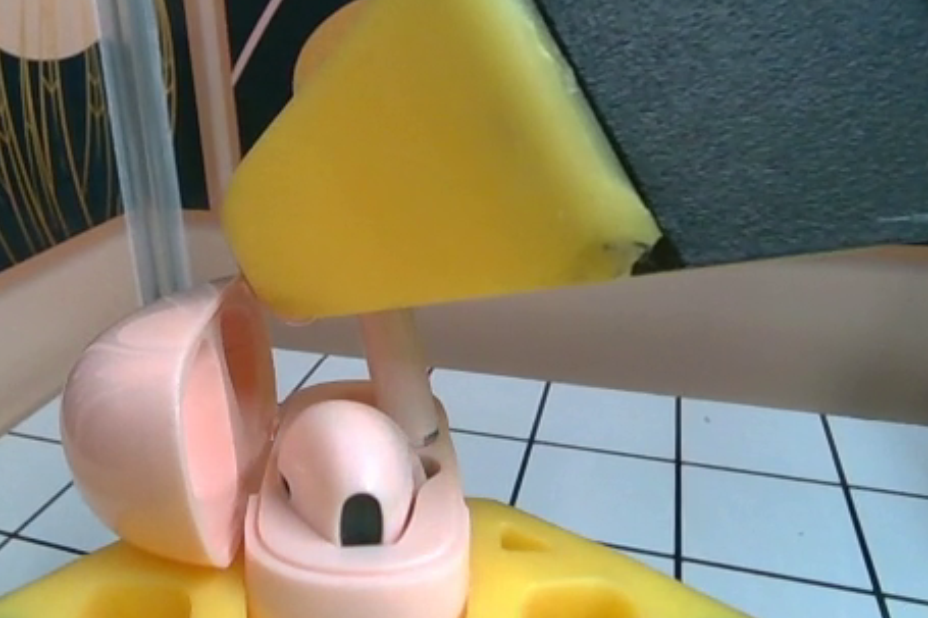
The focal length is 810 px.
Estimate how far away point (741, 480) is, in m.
0.527
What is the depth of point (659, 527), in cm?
48.9
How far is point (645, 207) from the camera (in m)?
0.062
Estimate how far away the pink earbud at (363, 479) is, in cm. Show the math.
Physical size ≈ 1.3 cm
Edge pixels: (278, 445), (412, 499)
Size in the image = √((412 - 278)² + (499 - 445)²) = 144 px
Distance from the camera = focal length · physical size / size in the image = 810 · 1.3 / 144 = 7.3 cm
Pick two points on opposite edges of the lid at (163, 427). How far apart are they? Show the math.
Physical size ≈ 2.6 cm
Edge pixels: (131, 543), (204, 287)
Size in the image = √((204 - 131)² + (543 - 287)²) = 266 px
